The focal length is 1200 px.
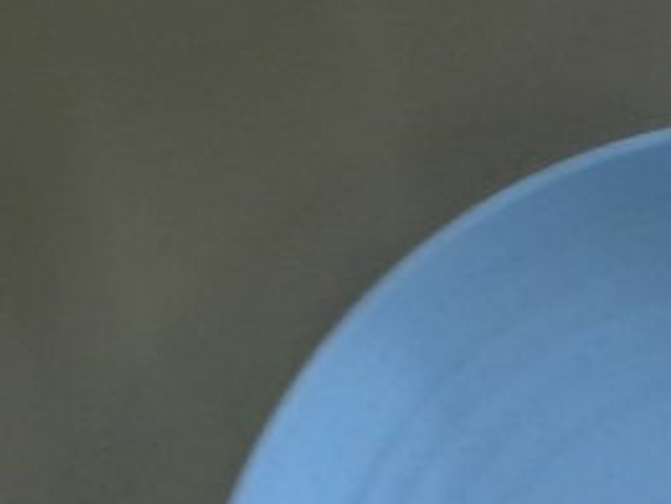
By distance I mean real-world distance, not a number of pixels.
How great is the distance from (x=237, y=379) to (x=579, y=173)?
0.260ft

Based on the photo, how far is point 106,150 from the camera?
0.248 metres

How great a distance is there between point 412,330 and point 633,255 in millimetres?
47

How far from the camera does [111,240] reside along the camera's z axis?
24.5 cm

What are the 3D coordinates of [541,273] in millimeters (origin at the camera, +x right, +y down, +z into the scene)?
(40, 4, 228)

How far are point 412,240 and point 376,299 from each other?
1.36 inches

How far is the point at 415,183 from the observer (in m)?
0.244

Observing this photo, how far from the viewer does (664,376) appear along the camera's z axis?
233mm

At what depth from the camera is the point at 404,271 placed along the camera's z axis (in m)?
0.212

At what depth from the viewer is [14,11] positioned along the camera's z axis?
252mm

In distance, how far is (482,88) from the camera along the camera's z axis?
24.5cm

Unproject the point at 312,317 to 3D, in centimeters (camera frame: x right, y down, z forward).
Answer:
(-0.5, 1.3, 24.2)

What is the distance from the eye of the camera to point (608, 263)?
0.230m

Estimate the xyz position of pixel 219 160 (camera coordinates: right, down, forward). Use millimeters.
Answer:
(-23, -18, 246)

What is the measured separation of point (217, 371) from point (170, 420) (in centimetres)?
1.3

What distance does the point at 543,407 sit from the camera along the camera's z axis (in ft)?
0.763

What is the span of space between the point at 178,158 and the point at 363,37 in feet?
0.148
